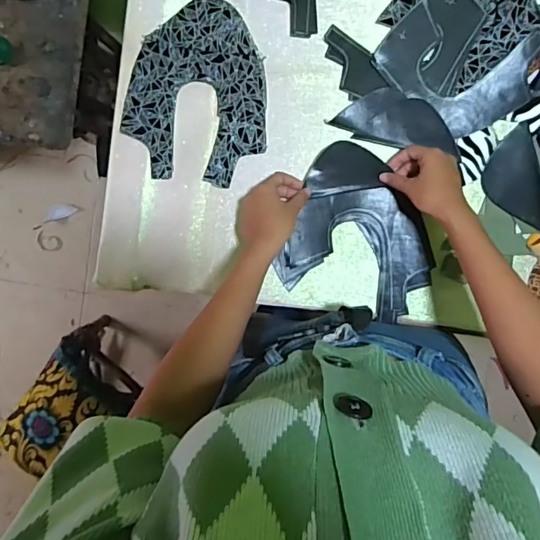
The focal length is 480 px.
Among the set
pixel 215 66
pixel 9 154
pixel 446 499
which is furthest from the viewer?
pixel 9 154

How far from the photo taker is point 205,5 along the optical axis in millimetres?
601

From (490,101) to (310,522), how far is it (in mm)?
555

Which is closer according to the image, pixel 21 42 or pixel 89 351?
pixel 21 42

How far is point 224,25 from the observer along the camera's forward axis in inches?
23.53

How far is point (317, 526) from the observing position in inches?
9.45

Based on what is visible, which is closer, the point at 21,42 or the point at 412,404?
the point at 412,404

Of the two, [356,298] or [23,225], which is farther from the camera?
[23,225]

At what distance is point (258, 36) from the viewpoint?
636mm

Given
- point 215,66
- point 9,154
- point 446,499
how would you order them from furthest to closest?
point 9,154
point 215,66
point 446,499

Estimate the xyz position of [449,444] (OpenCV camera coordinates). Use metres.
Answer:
(0.101, 0.097, 0.278)

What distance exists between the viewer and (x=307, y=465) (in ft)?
0.875

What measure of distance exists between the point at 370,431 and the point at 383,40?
51.5 cm

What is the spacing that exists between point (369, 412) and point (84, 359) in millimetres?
1059

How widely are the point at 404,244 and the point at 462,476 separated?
1.330 ft

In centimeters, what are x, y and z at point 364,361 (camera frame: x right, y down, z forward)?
(7.9, 7.5, 40.7)

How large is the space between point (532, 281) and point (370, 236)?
0.713ft

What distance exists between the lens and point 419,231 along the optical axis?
62.3 cm

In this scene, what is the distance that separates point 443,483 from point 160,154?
1.740 feet

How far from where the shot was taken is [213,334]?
47.7cm

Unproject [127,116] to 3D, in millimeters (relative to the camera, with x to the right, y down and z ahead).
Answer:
(-194, -209, 630)

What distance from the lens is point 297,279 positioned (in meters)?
0.658

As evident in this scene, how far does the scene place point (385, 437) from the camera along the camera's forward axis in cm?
28.5
